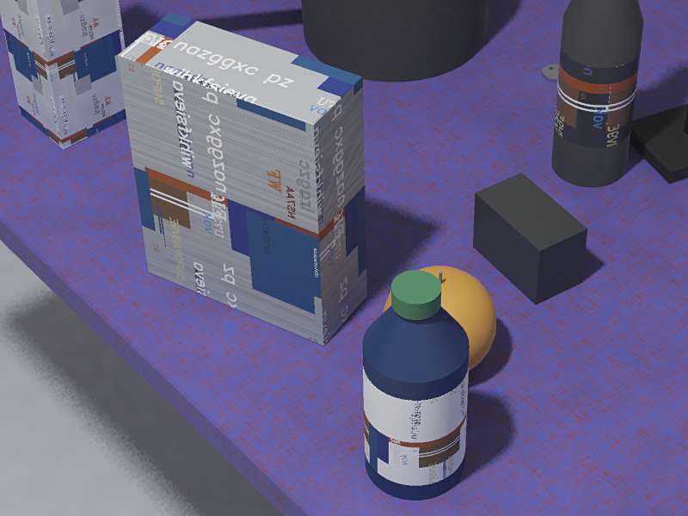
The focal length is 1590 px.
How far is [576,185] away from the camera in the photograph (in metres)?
1.263

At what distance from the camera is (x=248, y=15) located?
57.37 inches

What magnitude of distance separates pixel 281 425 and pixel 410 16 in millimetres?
412

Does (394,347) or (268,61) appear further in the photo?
(268,61)

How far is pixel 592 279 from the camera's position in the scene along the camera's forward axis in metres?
1.180

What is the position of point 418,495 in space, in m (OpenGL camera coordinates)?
(0.048, -0.153, -1.025)

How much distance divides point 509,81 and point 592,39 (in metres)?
0.204

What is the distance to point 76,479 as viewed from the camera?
208.3 centimetres

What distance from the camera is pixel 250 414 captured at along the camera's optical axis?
1.088 m

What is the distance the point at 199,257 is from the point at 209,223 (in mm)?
40

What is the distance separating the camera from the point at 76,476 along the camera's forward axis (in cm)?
208.7

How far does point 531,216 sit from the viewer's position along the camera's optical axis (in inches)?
45.45

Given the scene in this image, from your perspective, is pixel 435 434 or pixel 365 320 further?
pixel 365 320

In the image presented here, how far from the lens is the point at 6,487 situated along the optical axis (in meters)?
2.076

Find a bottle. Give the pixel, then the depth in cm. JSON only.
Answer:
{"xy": [415, 392], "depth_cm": 96.1}

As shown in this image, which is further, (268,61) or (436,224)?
(436,224)

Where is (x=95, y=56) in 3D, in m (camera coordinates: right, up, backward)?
(-0.201, 0.163, -1.284)

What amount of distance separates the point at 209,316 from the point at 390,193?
19.2cm
